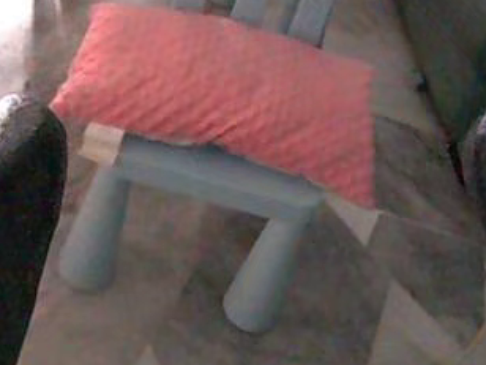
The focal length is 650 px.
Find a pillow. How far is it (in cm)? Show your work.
Pixel: (163, 75)
Edges: (81, 47), (371, 134)
Apparent size = sqrt((371 - 81)^2 + (134 - 47)^2) = 303 px
Actual size: about 38.6 cm
Distance = focal length * actual size / apparent size = 650 * 38.6 / 303 = 82.8 cm
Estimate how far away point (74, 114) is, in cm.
76.8
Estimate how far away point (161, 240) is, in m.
1.033
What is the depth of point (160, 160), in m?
0.787
